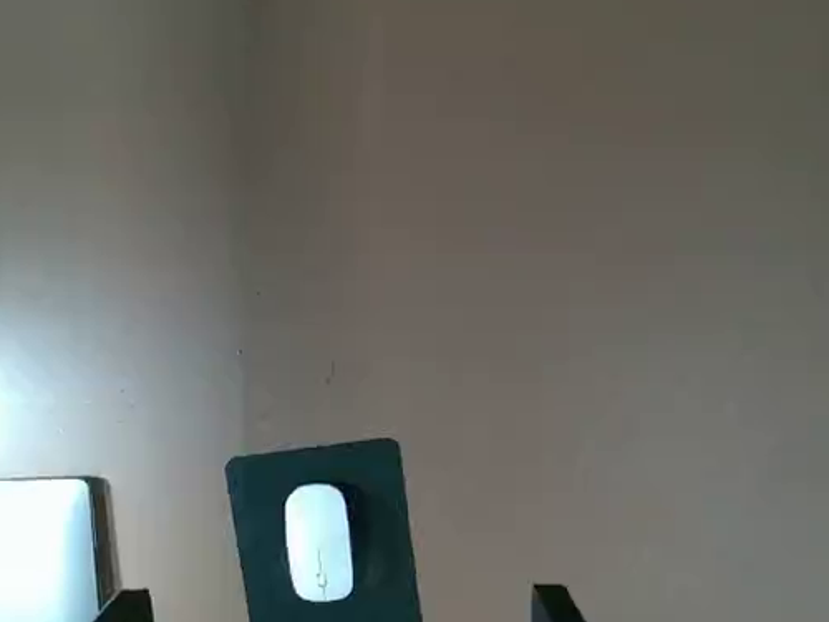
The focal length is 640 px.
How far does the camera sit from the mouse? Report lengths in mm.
around 588 mm

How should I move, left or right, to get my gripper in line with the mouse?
left

